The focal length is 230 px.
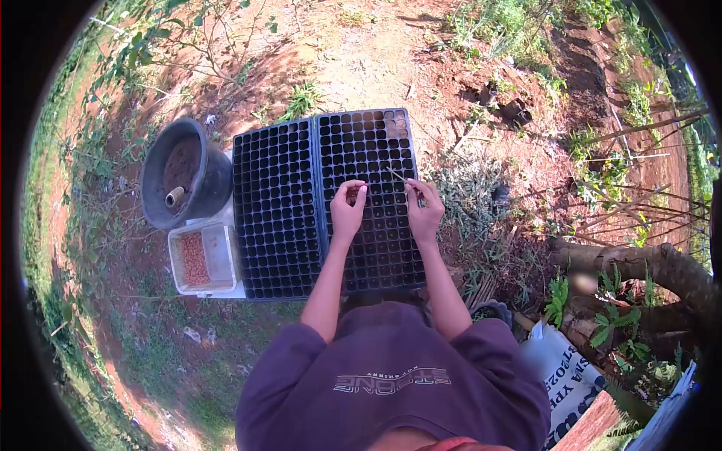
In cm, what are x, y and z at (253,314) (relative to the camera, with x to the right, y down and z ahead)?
(-77.1, 53.6, 126.8)

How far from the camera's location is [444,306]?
1.372ft

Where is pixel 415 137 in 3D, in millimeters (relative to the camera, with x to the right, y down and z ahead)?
(246, -556, 1294)

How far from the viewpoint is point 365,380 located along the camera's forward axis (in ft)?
0.85

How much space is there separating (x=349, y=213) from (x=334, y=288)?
15.2 cm

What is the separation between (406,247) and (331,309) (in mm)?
329

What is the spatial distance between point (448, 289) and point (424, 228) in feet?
0.43

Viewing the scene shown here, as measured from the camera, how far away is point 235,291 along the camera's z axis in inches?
23.03

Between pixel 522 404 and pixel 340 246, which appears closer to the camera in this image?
pixel 522 404

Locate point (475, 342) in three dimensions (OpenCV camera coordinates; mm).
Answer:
(155, 172, 304)

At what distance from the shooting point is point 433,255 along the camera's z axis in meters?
0.46

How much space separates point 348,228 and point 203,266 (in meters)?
0.54

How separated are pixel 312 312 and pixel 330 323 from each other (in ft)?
0.13

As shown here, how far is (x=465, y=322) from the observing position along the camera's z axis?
399 mm

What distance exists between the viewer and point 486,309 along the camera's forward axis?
3.514 ft

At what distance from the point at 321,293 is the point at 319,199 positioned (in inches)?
11.04

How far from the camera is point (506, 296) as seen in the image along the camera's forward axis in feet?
3.98

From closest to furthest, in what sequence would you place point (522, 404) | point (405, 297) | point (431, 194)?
point (522, 404)
point (431, 194)
point (405, 297)

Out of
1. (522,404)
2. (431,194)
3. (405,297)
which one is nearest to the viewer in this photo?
(522,404)

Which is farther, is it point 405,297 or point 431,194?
point 405,297

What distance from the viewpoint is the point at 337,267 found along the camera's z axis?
446mm

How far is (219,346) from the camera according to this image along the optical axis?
1.22m
